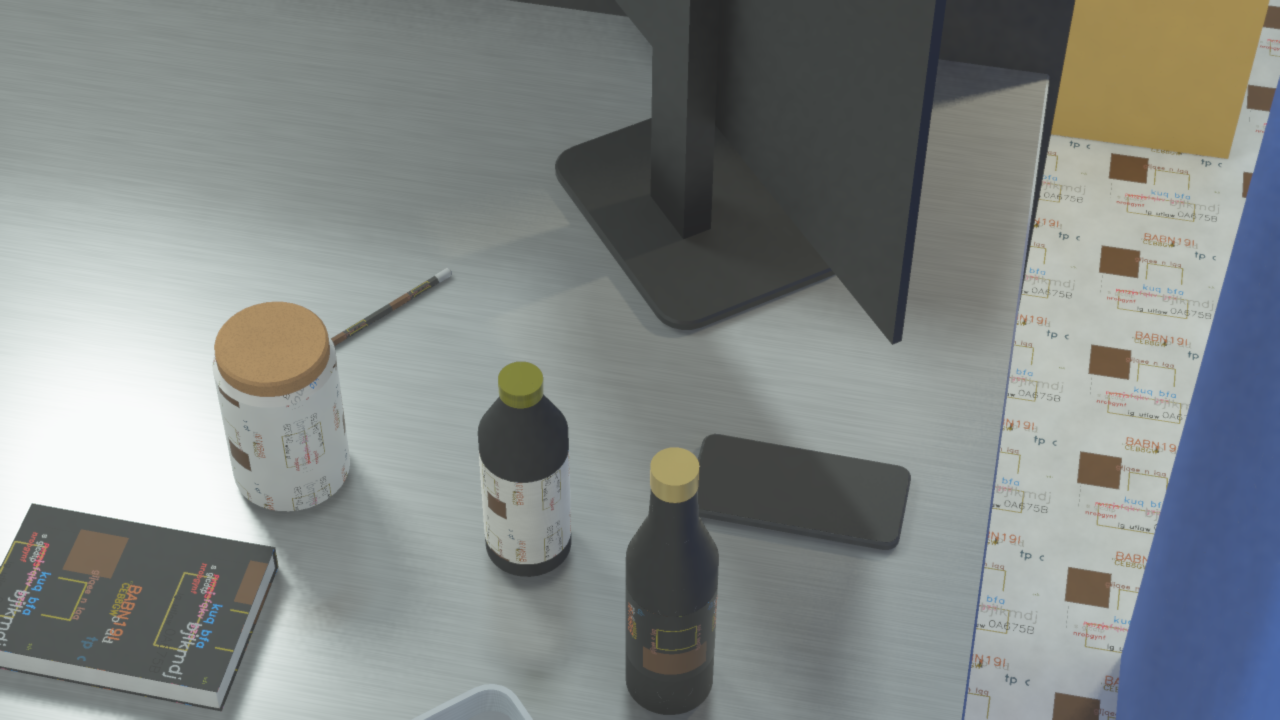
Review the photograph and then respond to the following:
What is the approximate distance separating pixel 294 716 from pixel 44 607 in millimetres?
192

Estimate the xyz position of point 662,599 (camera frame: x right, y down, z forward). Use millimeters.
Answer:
(14, 152, 1531)

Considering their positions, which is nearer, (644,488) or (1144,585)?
(644,488)

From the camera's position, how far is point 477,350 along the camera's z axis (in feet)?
6.057

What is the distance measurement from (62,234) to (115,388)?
17.4 centimetres

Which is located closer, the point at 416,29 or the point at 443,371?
the point at 443,371

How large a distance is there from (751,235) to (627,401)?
0.192 metres

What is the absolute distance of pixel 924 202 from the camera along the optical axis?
195.4 centimetres

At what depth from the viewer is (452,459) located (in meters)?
1.776

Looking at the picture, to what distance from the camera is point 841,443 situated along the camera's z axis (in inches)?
70.38

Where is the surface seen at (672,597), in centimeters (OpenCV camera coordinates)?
(2.1, 15.0, 152.8)

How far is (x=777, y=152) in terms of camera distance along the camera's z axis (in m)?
1.751

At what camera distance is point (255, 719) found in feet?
5.336

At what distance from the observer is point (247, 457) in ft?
5.574

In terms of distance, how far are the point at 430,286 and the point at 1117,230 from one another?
4.798 feet

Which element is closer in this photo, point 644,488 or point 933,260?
point 644,488

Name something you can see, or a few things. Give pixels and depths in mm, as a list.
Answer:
- jar (281, 406): 1649 mm
- monitor (797, 128): 1704 mm

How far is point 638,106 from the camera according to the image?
2.028 meters
